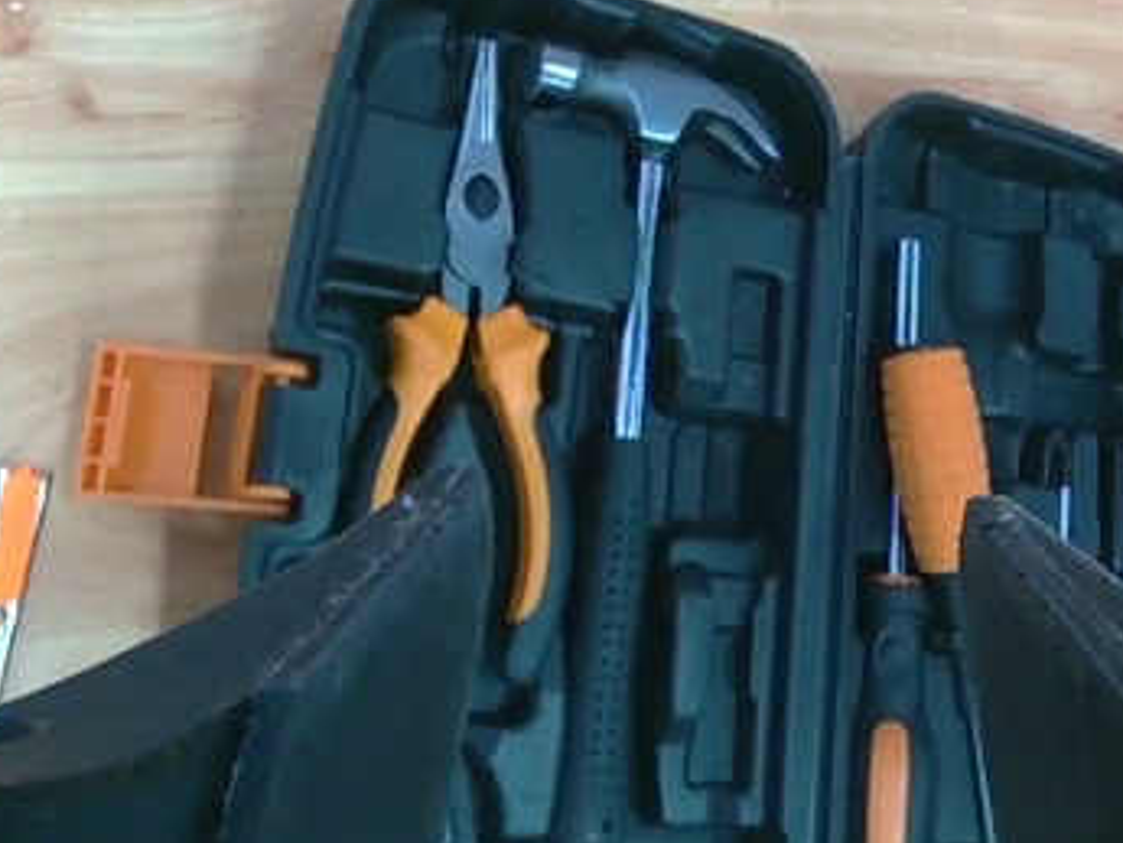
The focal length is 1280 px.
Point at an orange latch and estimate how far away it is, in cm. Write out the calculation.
Pixel: (167, 411)
Endpoints: (185, 505), (200, 353)
Span in the image = sqrt((200 - 185)**2 + (505 - 353)**2) = 153 px
True span ~ 3.5 cm
Distance = focal length * true span / span in the image = 1280 * 3.5 / 153 = 29.3 cm
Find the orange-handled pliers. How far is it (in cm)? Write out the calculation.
Pixel: (428, 340)
Endpoints: (388, 331), (545, 331)
Span in the image = 545 - 388 = 157 px
True span ~ 3.8 cm
Distance = focal length * true span / span in the image = 1280 * 3.8 / 157 = 31.0 cm
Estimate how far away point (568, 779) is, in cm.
31.5
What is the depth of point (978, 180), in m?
0.426
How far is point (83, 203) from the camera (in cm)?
29.7
